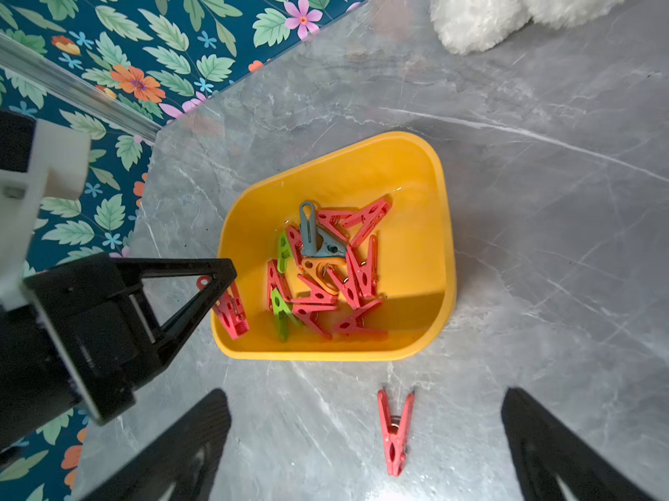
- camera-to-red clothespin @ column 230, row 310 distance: 24.0 cm
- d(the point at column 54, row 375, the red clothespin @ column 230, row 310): 12.2 cm
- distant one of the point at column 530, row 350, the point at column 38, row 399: The point at column 530, row 350
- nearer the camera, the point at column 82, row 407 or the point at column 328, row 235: The point at column 82, row 407
